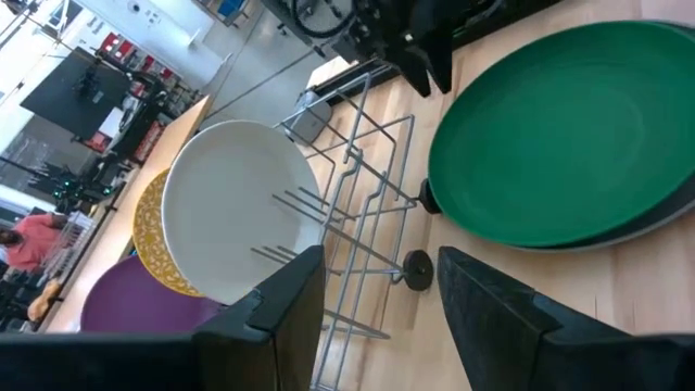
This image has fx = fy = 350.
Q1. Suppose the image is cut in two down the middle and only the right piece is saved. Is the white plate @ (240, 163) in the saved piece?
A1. no

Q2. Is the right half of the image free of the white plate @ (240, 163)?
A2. yes

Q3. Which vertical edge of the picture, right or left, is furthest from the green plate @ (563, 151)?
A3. left

